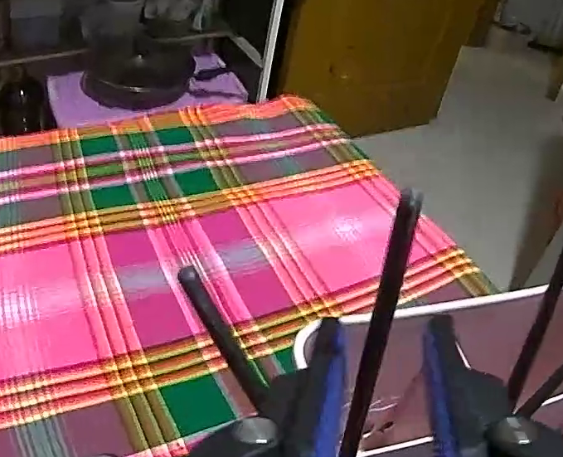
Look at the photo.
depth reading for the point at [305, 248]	1.3 ft
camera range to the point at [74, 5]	4.2 ft
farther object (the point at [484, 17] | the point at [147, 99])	The point at [484, 17]
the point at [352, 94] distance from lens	5.7 ft
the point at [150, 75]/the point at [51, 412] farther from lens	The point at [150, 75]
